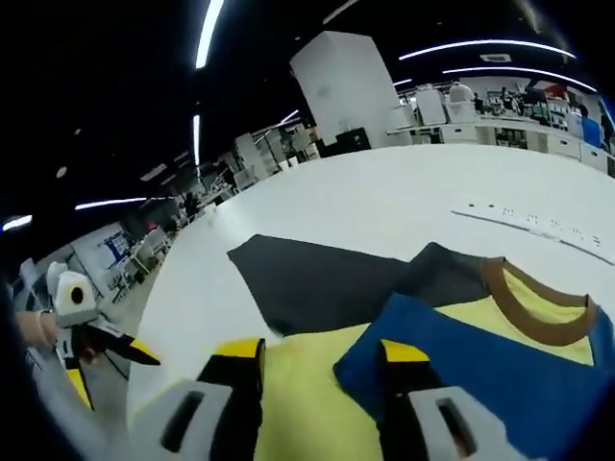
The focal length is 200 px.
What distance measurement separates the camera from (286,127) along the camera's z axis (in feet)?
16.524

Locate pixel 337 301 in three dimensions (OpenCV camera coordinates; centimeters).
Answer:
(2.0, 5.7, 20.1)

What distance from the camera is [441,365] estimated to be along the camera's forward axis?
0.102 metres

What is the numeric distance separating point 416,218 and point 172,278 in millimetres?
593

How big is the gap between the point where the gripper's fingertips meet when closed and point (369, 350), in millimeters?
38

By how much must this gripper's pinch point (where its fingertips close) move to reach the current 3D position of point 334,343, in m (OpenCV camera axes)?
(0.003, 0.027, 0.029)

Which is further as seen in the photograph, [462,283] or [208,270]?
[208,270]

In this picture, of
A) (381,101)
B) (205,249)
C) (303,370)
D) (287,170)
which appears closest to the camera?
(303,370)

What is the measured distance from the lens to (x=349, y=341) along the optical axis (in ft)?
0.504

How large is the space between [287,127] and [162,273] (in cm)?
569.5

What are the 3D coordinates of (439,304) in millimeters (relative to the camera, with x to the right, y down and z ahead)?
(104, 51, 146)

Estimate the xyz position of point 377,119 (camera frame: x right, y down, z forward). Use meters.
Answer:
(0.815, -1.737, 2.308)

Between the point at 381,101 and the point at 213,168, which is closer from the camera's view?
the point at 381,101

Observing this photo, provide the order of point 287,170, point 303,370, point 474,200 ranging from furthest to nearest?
point 287,170
point 474,200
point 303,370

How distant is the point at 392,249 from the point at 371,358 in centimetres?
14.7

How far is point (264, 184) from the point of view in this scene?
1254 mm

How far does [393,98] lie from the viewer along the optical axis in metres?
2.339

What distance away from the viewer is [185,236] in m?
0.896

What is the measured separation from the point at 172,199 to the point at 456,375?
21.444 ft

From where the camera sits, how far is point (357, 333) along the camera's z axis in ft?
0.517

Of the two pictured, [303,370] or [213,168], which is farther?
[213,168]

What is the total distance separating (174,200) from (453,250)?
6462mm

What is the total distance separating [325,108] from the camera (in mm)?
2536

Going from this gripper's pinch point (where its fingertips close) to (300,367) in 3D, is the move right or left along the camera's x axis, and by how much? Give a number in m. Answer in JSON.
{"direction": "left", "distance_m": 0.026}

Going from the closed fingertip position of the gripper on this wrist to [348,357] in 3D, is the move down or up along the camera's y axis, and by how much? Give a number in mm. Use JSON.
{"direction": "down", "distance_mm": 30}

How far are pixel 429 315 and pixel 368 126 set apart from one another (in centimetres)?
282.7

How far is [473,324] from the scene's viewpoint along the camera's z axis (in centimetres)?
11.5
